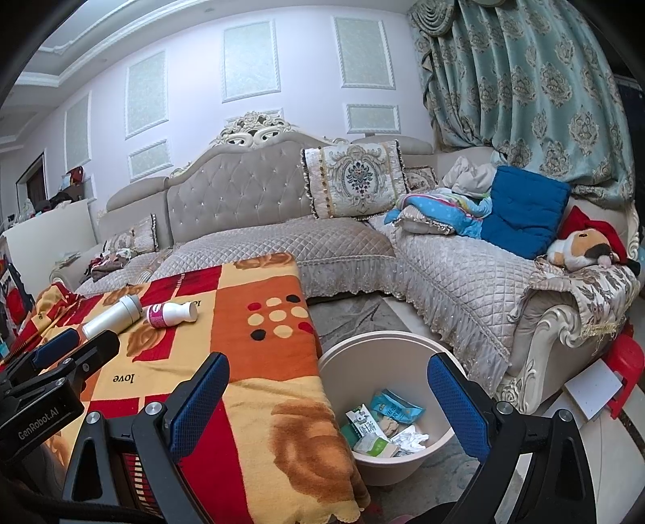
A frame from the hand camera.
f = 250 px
1. Of the bin at [403, 343] and the spot at [481, 179], which one is farther from the camera?
the spot at [481, 179]
2. Of the spot at [426, 234] and the spot at [271, 76], which one is farther from the camera?
the spot at [271, 76]
3. Of the spot at [117, 243] and the spot at [265, 460], which one is farther from the camera?
the spot at [117, 243]
